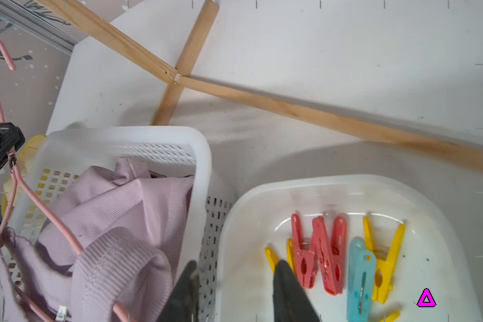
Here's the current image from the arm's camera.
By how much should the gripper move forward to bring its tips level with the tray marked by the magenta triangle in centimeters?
The approach depth from the fingertips to the tray marked by the magenta triangle is about 5.5 centimetres.

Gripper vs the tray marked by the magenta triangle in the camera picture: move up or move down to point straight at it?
Judging by the wrist camera, the tool tip reaches alignment with the tray marked by the magenta triangle by moving down.

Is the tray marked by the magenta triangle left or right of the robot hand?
The tray marked by the magenta triangle lies to the gripper's right.

